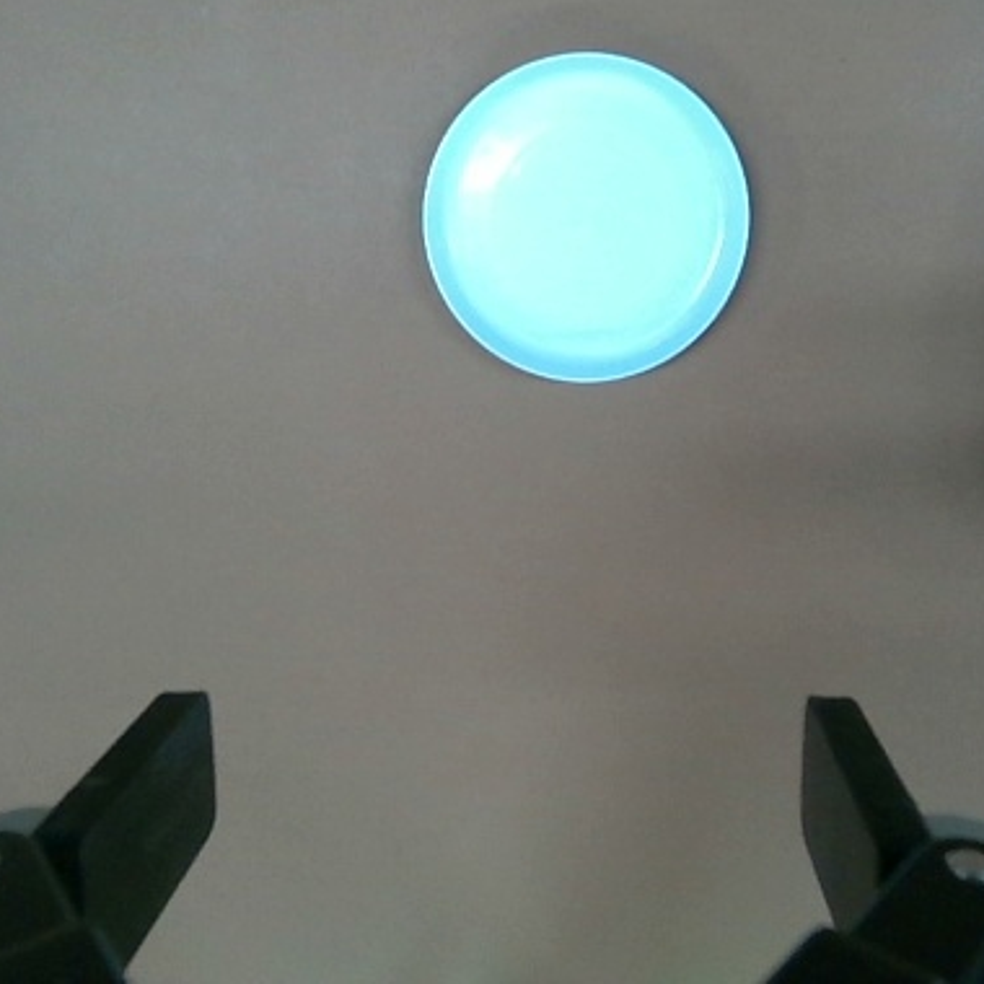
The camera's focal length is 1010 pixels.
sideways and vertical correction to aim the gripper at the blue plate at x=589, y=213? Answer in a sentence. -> The move is 0.021 meters right and 0.118 meters up.
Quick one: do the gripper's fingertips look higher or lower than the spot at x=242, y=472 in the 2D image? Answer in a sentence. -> In the 2D image, the gripper's fingertips appear lower than the spot at x=242, y=472.
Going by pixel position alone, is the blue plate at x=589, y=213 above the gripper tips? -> Yes.
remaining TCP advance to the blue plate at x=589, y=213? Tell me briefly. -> 0.429 meters ahead.
